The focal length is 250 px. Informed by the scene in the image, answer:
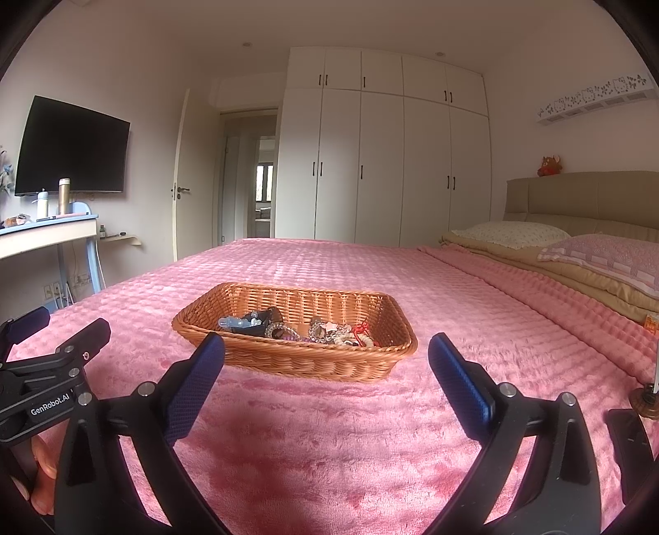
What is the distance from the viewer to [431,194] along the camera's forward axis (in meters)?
2.107

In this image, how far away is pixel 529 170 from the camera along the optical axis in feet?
4.737

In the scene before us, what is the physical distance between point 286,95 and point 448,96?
1.584 metres

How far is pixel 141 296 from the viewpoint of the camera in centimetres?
44.4

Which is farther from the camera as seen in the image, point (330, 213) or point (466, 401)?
point (330, 213)

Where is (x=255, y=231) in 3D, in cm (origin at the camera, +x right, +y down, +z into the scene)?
(-130.2, -63.8, 439.6)

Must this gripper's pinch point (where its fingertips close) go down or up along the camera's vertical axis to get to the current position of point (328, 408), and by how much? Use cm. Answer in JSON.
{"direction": "down", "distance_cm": 10.4}

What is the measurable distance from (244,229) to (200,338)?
3.945 m

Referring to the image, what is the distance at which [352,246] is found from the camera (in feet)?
4.479

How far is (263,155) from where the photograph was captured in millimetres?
4169

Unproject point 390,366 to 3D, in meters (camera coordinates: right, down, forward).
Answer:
(0.068, 0.108, 0.259)

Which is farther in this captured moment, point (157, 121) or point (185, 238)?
point (185, 238)

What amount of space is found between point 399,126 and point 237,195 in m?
2.782

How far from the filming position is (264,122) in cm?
302.2

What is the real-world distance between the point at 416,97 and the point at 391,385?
8.286ft

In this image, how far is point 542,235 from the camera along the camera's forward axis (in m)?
0.842

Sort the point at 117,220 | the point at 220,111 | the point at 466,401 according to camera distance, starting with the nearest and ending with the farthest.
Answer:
the point at 466,401 → the point at 117,220 → the point at 220,111

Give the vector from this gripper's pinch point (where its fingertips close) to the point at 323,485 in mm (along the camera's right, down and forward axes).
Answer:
(-5, 124, 6)

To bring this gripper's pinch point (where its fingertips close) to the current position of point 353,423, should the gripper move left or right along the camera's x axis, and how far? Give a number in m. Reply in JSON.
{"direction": "right", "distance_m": 0.023}

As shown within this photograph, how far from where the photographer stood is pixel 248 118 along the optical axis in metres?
2.822

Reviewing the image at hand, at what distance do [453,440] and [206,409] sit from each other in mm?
237

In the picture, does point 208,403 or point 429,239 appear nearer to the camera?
point 208,403

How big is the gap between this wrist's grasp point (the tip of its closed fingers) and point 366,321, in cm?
28.7

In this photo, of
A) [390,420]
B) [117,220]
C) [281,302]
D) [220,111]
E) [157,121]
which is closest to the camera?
[390,420]

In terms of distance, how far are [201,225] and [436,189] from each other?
2.457 metres

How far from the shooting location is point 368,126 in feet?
6.562

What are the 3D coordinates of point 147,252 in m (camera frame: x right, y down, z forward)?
(-1.527, -0.124, 1.751)
